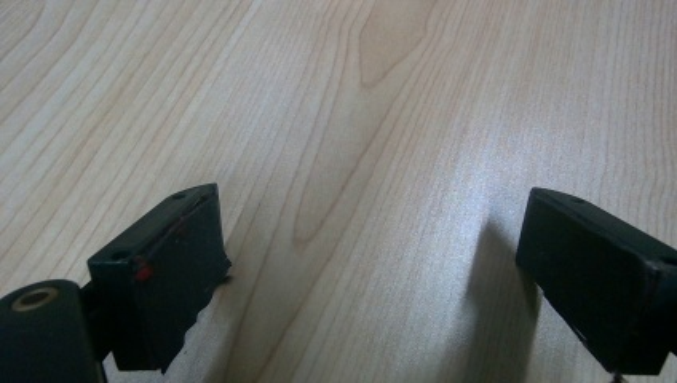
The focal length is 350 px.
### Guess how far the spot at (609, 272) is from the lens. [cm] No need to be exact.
Depth: 6 centimetres.

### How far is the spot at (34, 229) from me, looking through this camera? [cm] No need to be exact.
The depth is 10 centimetres.

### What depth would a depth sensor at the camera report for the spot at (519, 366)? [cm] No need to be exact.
Depth: 9 centimetres.

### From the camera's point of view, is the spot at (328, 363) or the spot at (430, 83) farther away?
The spot at (430, 83), I'd say.

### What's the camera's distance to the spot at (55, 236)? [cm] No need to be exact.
10 centimetres or so.

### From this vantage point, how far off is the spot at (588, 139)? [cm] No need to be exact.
Somewhere near 11 centimetres.

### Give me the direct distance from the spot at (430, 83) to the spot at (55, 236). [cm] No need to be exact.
Best guess: 13 centimetres.

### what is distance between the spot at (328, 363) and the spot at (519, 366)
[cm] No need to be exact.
The distance is about 5 centimetres.

